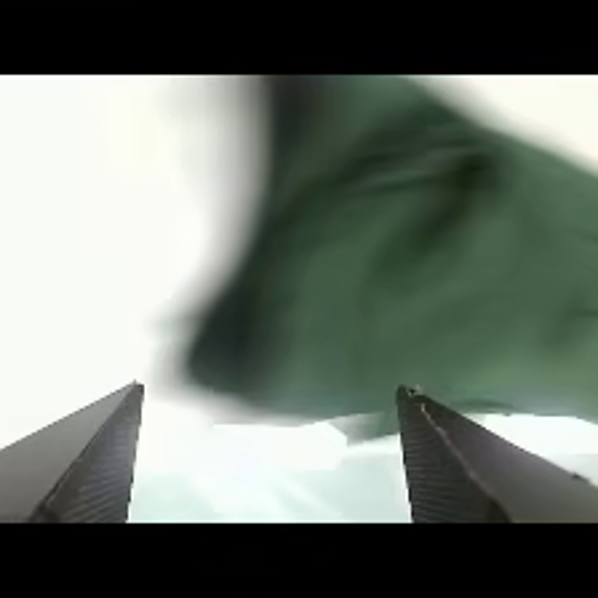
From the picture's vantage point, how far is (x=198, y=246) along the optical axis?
0.883 ft

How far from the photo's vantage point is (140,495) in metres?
0.311

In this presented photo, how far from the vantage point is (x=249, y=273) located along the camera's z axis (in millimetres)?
288

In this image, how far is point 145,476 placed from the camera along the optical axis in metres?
0.307

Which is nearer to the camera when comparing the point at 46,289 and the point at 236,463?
the point at 46,289

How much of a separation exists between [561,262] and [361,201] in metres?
0.183

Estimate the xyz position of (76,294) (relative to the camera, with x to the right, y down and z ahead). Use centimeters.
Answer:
(-7.8, -0.6, 24.9)

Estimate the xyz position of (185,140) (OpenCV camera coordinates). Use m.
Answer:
(-0.035, -0.065, 0.245)

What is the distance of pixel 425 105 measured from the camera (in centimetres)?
30.1

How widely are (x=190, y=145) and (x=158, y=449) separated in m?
0.144

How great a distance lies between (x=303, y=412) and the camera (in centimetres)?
34.7

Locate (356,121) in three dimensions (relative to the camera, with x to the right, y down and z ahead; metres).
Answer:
(0.035, -0.083, 0.283)

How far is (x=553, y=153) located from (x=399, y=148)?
120mm

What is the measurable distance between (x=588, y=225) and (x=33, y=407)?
13.83 inches

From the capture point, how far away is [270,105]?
0.258 metres

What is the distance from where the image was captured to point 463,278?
36.8 cm

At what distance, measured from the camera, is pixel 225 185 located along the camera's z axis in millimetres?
263

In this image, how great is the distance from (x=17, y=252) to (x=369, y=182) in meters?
0.160

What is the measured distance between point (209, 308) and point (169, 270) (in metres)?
0.028
